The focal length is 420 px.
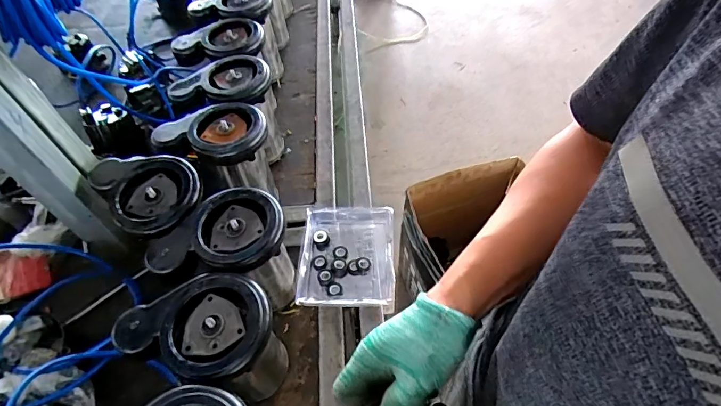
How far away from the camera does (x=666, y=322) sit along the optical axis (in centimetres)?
20.4

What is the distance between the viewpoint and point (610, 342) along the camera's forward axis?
9.08 inches

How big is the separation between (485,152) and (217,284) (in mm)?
1558

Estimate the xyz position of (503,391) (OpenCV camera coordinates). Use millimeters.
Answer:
(103, 136, 303)

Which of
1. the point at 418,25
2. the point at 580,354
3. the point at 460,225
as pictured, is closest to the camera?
the point at 580,354

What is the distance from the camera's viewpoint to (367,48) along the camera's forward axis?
2.234 metres

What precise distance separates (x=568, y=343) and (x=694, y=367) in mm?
68

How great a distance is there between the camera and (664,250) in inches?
8.04

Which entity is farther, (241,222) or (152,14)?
(152,14)

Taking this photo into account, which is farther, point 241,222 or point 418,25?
point 418,25

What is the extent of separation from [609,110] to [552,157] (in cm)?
7.5

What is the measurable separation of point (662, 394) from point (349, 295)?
0.465m

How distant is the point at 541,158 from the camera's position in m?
0.416

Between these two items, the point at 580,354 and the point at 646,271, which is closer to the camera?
the point at 646,271

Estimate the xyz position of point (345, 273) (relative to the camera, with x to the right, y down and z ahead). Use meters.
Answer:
(-0.024, 0.111, 0.667)

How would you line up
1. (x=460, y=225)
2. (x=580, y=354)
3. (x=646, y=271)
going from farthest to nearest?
(x=460, y=225), (x=580, y=354), (x=646, y=271)

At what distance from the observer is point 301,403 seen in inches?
22.31

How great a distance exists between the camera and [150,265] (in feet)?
1.655

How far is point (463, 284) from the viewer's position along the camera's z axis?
367 mm

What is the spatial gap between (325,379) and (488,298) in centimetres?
31.0

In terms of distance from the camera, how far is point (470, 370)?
42.0cm

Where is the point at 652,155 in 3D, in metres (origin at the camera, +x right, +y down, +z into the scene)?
(0.155, -0.025, 0.224)

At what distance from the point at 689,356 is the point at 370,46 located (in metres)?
2.257
